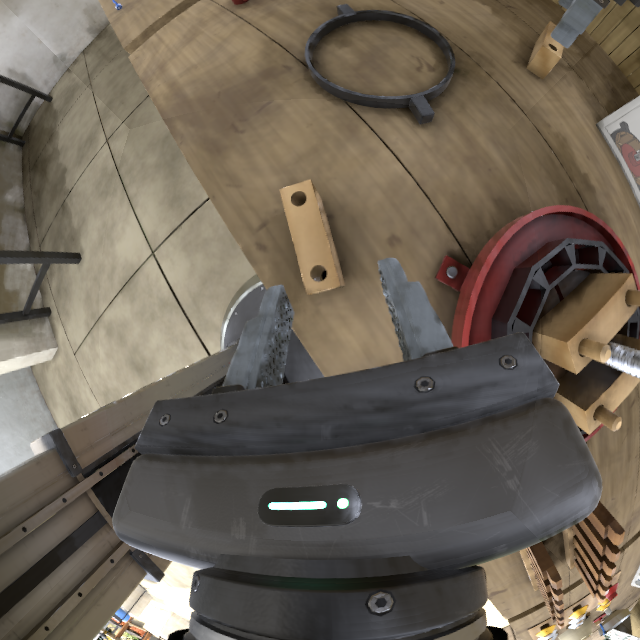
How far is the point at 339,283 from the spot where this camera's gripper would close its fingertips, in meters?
0.039

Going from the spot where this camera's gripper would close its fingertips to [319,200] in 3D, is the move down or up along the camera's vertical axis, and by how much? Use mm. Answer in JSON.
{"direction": "up", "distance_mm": 75}

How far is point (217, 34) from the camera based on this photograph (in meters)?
0.217

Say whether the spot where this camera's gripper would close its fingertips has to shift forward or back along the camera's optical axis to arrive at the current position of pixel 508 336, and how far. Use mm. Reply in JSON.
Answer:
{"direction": "back", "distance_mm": 92}

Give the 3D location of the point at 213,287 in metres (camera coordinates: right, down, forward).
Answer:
(-0.437, -0.133, 1.094)

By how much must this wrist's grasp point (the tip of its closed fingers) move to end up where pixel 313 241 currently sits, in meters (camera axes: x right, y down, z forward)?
(-0.012, -0.036, 0.037)

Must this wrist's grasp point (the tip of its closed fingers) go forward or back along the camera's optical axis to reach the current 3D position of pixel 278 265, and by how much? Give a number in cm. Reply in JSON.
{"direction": "forward", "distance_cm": 9.2}

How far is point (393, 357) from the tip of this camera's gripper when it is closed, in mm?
114

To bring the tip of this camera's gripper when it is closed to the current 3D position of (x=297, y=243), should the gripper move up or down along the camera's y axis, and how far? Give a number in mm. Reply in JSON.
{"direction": "up", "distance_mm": 36}

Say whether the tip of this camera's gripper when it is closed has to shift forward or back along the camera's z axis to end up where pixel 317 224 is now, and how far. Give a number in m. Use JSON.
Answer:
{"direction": "forward", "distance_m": 0.035}

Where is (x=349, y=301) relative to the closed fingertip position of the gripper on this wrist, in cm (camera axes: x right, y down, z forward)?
(1.8, 0.2, 8.6)

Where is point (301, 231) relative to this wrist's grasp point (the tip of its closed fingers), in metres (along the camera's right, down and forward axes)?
(-0.020, -0.044, 0.037)

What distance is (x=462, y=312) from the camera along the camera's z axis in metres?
0.179

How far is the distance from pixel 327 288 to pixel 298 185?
7.7 centimetres

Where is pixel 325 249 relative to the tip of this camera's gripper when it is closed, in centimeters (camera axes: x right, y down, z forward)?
(-0.4, -3.0, 3.6)

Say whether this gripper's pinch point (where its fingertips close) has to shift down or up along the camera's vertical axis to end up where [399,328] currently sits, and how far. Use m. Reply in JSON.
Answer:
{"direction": "down", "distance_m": 0.021}

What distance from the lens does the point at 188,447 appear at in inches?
2.38

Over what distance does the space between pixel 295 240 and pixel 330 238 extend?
0.110 feet

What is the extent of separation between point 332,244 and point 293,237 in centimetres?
3.7

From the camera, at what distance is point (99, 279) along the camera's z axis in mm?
1210
